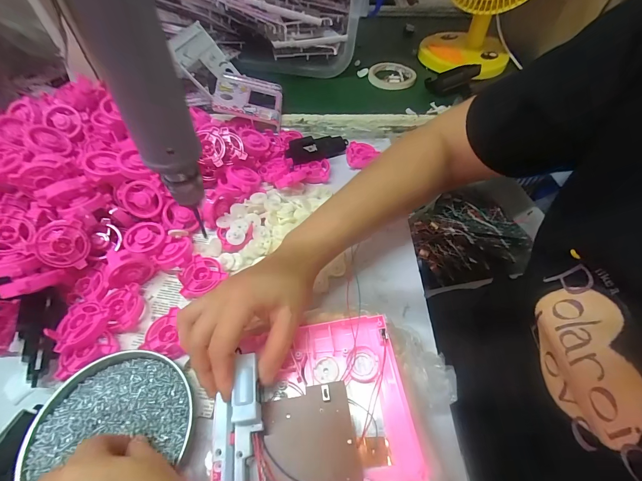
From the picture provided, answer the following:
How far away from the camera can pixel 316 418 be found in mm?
262

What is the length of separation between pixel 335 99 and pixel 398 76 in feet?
0.469

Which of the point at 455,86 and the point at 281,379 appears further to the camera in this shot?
the point at 455,86

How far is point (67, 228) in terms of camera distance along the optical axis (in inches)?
13.69

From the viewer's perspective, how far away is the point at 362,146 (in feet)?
1.693

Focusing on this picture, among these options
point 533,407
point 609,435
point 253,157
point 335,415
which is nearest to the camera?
point 609,435

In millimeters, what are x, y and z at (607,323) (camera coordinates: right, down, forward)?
(182, 53, 200)

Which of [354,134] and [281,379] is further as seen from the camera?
[354,134]

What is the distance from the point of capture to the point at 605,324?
0.200 meters

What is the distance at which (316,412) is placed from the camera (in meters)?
0.264

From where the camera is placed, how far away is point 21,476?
25.4 cm

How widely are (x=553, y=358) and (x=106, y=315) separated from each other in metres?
0.405

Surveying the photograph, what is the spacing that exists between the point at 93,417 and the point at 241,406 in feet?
0.473

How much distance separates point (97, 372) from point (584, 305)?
0.420 meters

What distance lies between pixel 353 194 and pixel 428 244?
48.0 cm

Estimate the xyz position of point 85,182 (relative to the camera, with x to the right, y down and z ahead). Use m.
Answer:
(-0.281, -0.069, 0.374)

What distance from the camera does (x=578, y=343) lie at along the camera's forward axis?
0.204 m

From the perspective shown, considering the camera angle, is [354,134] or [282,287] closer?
[282,287]

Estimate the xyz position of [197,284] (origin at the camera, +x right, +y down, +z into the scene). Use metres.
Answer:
(-0.144, 0.052, 0.367)

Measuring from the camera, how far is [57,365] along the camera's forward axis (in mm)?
318

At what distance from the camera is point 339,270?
0.385 meters

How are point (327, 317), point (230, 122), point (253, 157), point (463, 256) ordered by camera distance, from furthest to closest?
1. point (463, 256)
2. point (230, 122)
3. point (253, 157)
4. point (327, 317)

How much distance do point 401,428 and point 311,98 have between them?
627 mm
